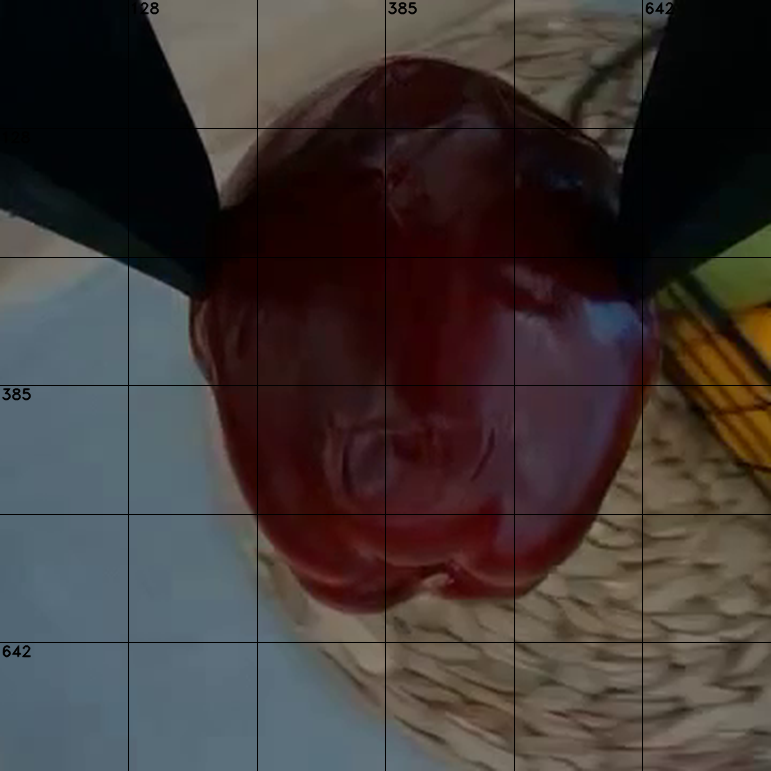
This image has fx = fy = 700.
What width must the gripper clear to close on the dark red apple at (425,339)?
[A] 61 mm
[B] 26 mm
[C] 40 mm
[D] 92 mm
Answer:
A
